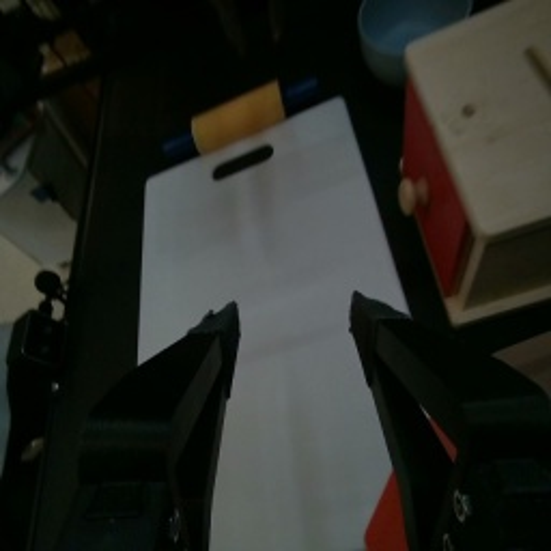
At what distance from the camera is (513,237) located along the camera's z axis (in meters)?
0.206

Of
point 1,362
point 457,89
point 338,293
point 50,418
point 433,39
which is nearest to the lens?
point 457,89

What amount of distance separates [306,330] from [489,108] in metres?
0.188

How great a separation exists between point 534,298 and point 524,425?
0.244 meters

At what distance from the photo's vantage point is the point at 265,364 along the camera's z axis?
0.307 metres

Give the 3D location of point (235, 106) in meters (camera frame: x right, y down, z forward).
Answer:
(-0.050, -0.151, 0.398)

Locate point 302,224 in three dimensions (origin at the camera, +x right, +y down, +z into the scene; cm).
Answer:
(2.6, -4.1, 35.3)

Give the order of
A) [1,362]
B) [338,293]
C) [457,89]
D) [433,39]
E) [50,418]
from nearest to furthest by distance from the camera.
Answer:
[457,89]
[433,39]
[338,293]
[50,418]
[1,362]

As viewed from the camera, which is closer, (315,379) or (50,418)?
(315,379)

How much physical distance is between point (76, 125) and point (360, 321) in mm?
1280

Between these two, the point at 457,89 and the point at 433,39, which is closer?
the point at 457,89

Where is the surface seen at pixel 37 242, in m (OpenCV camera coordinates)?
(-0.885, -0.096, 1.229)

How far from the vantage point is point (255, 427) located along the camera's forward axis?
0.947 ft

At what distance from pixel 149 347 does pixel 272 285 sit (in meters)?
0.137

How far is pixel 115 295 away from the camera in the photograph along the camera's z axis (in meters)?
0.387

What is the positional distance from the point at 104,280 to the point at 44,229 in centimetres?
102.2

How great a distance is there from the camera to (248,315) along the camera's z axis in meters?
0.331

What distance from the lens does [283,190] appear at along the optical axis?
377 mm

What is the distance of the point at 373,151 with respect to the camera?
0.365 metres

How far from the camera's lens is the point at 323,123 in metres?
0.398

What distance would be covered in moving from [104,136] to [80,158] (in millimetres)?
777

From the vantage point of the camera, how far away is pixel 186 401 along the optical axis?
0.082 m

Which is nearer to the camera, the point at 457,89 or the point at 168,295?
the point at 457,89
